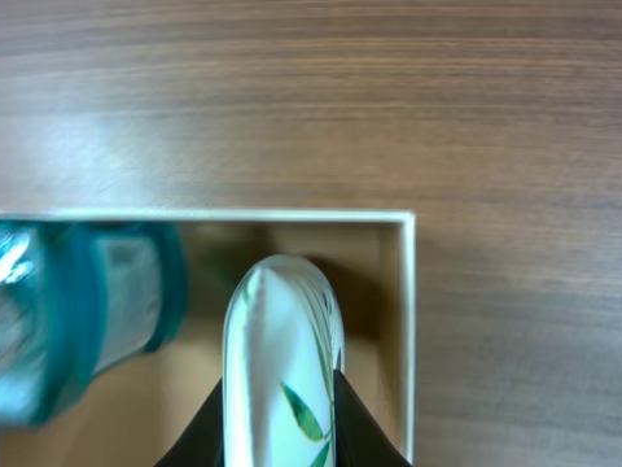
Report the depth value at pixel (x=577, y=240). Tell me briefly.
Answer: Roughly 258 mm.
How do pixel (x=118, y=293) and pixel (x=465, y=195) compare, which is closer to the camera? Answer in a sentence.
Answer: That's pixel (x=118, y=293).
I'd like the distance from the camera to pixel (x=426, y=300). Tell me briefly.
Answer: Close to 263 mm.
